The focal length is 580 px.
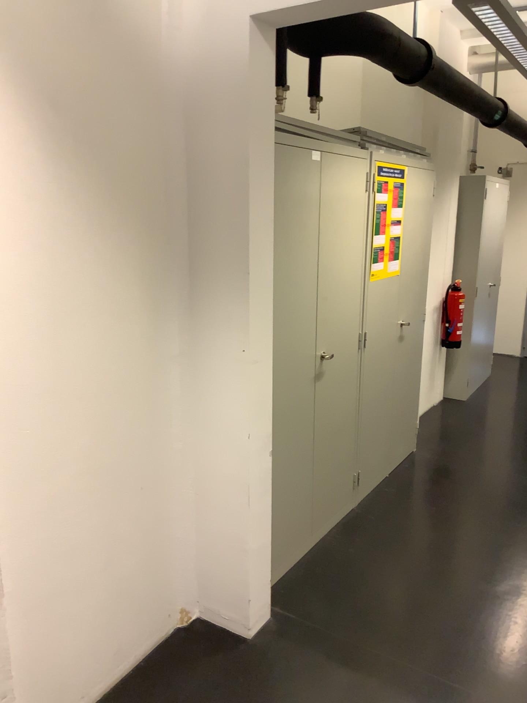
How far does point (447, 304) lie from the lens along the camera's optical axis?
4945mm

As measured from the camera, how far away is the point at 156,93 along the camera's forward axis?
1.88m

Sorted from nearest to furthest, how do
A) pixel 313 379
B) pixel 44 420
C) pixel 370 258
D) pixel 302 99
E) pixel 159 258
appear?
1. pixel 44 420
2. pixel 159 258
3. pixel 302 99
4. pixel 313 379
5. pixel 370 258

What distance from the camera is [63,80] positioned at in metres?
1.58

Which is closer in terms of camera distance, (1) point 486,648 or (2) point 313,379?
(1) point 486,648

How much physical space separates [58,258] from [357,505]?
7.49 ft

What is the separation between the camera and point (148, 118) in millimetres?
1863

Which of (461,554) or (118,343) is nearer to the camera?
(118,343)

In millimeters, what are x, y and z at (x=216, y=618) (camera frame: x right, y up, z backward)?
(-180, -1084, -2309)

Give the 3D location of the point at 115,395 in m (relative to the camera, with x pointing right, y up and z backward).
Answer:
(-0.48, -0.17, -1.90)

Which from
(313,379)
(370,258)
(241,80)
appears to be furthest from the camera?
(370,258)

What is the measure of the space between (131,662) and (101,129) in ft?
6.01

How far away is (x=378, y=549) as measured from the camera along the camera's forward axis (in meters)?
2.85

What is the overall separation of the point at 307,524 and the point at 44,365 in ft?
5.50

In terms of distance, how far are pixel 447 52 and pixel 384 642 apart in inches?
158

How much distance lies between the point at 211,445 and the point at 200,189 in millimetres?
922

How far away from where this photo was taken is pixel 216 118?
6.21ft

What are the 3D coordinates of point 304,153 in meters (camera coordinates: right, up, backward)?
(0.17, 0.78, -2.41)

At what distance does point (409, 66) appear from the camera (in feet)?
8.16

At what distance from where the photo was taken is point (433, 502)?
10.8ft

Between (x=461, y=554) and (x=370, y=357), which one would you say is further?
(x=370, y=357)

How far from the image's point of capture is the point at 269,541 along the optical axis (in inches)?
97.7

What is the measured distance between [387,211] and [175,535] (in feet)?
6.62
